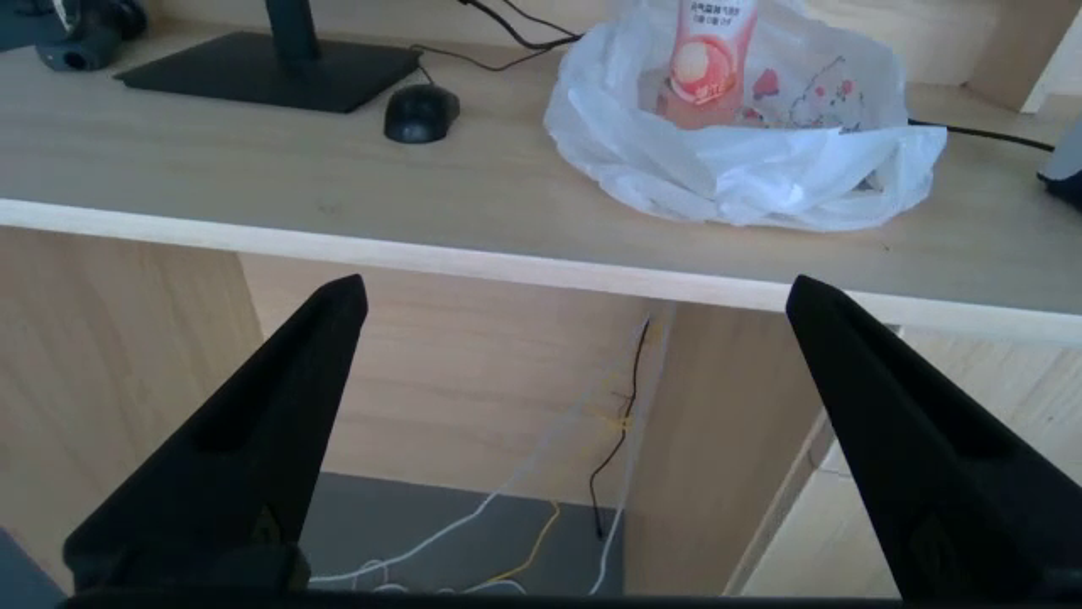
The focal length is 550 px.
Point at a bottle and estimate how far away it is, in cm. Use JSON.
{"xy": [700, 100], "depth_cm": 41.7}
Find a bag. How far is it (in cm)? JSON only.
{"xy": [820, 163], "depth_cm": 25.1}
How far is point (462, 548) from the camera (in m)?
1.108
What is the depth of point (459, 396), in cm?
104.1
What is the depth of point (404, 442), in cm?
115.0
